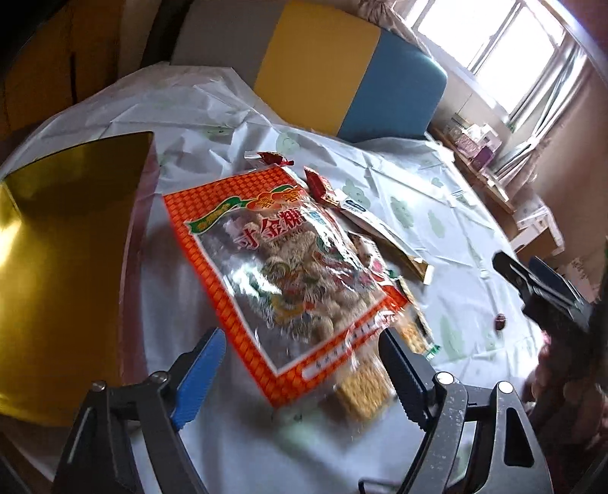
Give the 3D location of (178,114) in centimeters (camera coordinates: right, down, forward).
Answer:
(-21.6, -26.4, 30.4)

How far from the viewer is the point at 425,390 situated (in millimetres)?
60

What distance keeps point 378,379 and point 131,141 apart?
34.7 cm

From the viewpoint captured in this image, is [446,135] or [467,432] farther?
[446,135]

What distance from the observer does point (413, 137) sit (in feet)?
2.74

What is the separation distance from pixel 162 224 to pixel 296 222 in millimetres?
129

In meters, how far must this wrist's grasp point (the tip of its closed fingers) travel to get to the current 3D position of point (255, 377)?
0.05

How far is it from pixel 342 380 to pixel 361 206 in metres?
0.23

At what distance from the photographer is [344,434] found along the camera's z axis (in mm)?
154

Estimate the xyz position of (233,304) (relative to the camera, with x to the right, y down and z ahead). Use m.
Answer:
(-0.048, 0.028, 0.158)

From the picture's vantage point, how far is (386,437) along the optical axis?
0.16 meters

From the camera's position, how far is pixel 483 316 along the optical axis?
30.9 centimetres

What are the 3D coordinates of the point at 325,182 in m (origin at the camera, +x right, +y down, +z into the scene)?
(0.031, -0.107, 0.289)

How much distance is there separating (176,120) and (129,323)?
1.126 feet

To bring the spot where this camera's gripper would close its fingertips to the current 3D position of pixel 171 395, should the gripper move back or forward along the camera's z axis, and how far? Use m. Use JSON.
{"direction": "back", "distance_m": 0.072}

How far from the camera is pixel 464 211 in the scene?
1.608ft

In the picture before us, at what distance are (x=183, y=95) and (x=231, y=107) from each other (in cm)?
11.1

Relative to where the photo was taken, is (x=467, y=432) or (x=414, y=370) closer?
(x=414, y=370)

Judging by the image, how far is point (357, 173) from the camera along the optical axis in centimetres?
35.7

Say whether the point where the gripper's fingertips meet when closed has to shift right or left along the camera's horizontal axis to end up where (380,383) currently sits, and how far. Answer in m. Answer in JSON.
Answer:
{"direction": "right", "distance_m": 0.065}

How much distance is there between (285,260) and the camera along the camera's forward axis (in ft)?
0.61

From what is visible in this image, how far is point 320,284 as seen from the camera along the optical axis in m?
0.18

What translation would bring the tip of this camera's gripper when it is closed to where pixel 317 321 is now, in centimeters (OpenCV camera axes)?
(1.2, 0.7, 3.7)

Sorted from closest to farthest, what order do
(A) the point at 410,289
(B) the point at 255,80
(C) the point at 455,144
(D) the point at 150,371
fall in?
(D) the point at 150,371
(A) the point at 410,289
(B) the point at 255,80
(C) the point at 455,144

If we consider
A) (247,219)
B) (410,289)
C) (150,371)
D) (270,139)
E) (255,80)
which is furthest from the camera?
(255,80)

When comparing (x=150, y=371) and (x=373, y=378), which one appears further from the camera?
(x=373, y=378)

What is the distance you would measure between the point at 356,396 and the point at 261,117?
1.312ft
